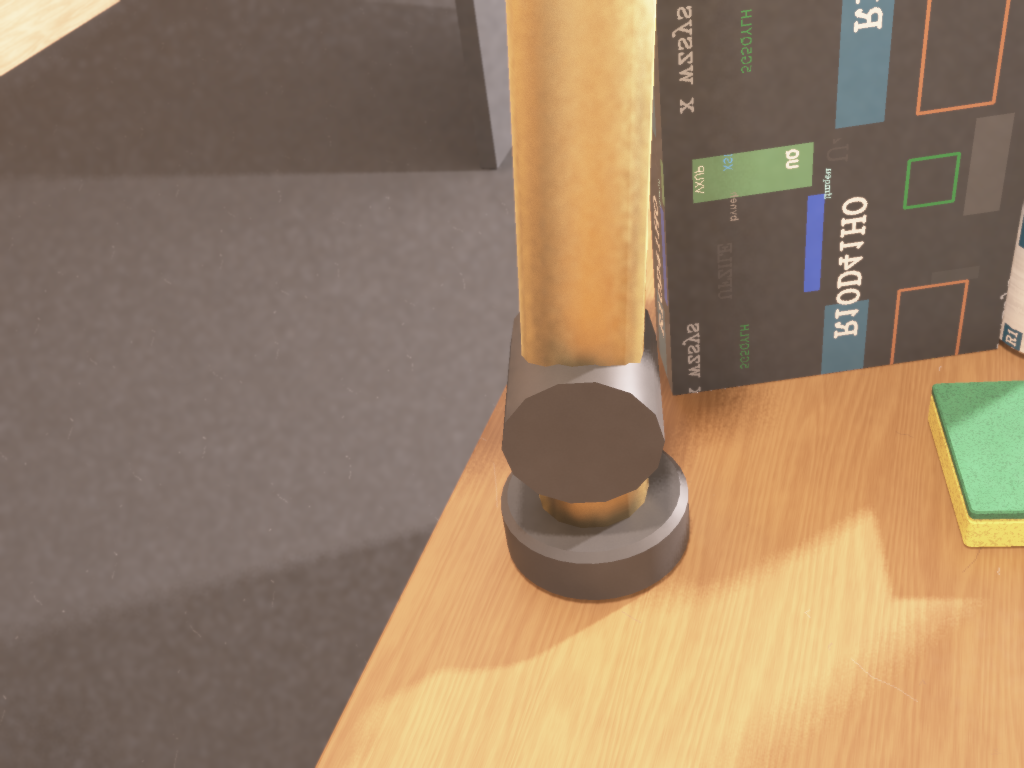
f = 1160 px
What is the depth value of pixel <877, 197>? Spell it out.
Answer: Sixty-four centimetres
From where this photo was taken, how far away is pixel <162, 138>? Spell it out.
Answer: Two hundred sixty-eight centimetres
Measure pixel <877, 197> to pixel <754, 316>, straight line. Spell it out.
Answer: Ten centimetres
Tell me the distance from the camera to pixel <754, 316>. Spell it out.
Answer: Sixty-eight centimetres
Where along the depth axis is pixel <532, 497>, counting from the camera? Spell it out.
Answer: Sixty-one centimetres
What depth would a depth sensor at the camera report for pixel <17, 277>? Spell it out.
Answer: Two hundred twenty-five centimetres
Find the distance between pixel <455, 69> and the camera. Spell it out.
Answer: Two hundred seventy-nine centimetres
